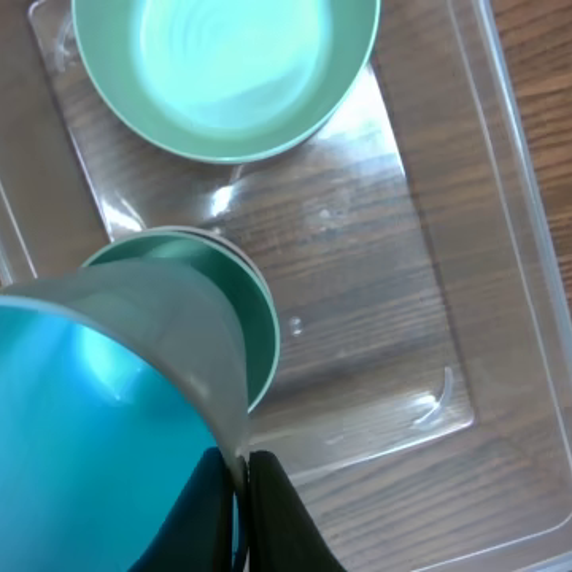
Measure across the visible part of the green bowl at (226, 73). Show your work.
True span ≈ 10.5 cm
Edge pixels: (92, 81), (353, 81)
Span in pixels = 353 - 92 = 261 px
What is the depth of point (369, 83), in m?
0.263
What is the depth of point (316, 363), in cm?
28.7
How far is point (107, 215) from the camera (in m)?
0.278
